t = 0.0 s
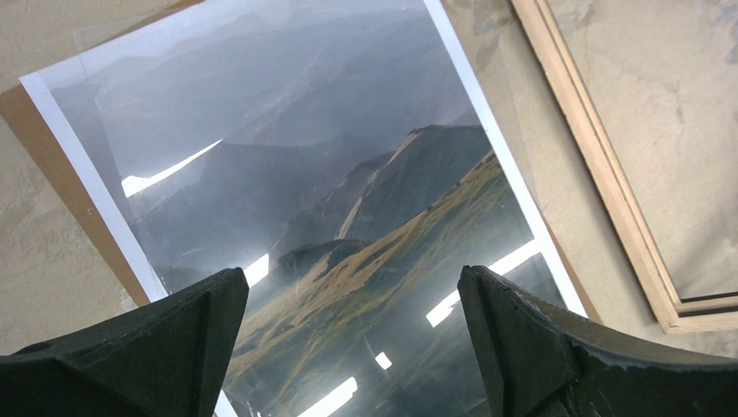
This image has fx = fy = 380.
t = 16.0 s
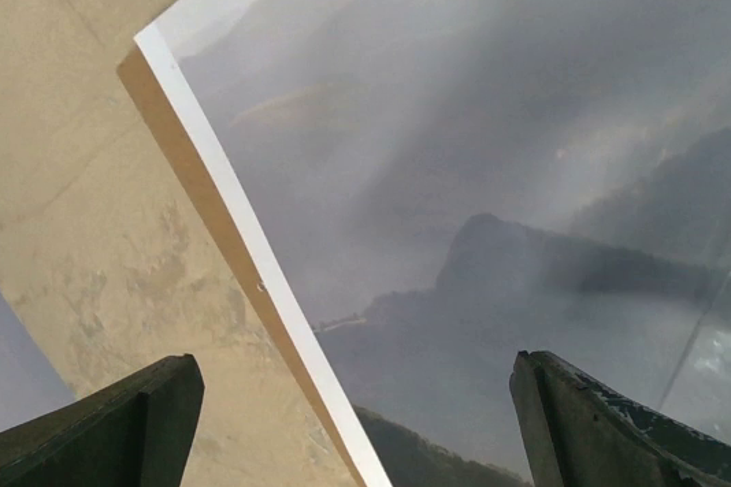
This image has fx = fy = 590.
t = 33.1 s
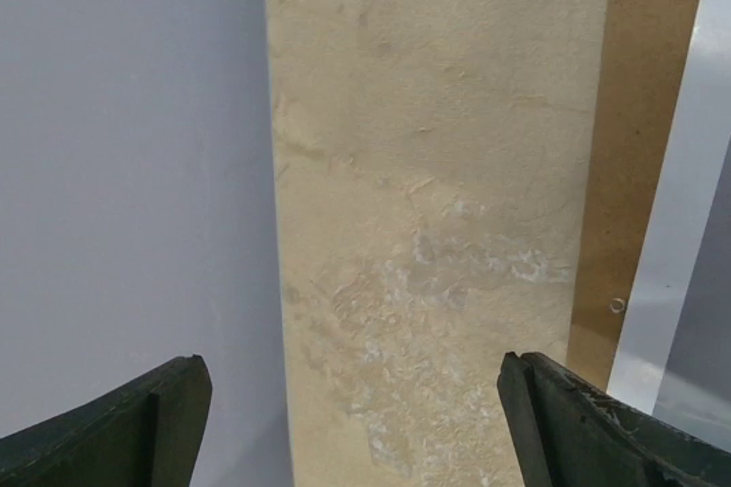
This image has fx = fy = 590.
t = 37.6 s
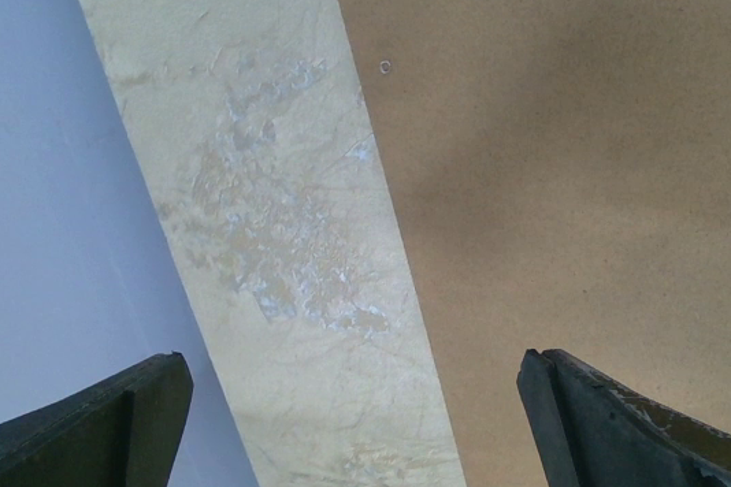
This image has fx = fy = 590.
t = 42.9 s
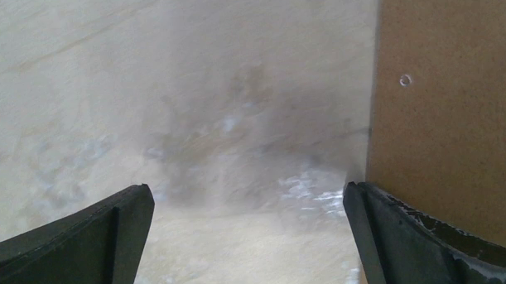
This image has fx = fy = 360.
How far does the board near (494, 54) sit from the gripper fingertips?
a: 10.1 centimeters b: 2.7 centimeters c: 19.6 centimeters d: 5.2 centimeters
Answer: a
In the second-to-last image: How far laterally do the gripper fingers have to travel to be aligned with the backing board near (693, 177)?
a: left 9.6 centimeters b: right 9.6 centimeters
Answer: b
